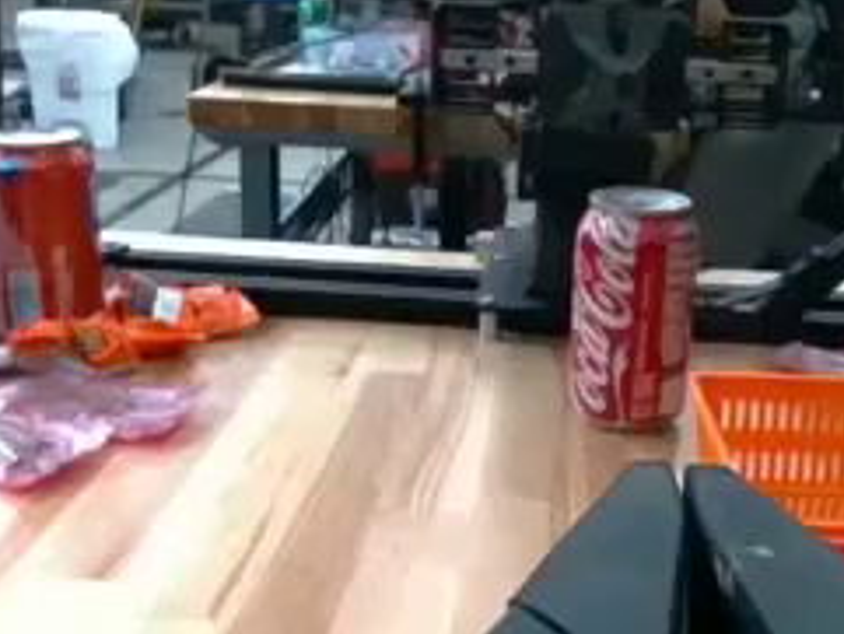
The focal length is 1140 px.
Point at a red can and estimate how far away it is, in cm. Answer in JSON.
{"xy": [635, 250], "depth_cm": 58.3}
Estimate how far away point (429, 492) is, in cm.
54.1
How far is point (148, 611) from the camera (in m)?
0.431
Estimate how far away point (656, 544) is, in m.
0.084
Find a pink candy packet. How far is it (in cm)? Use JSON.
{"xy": [22, 425], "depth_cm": 57.2}
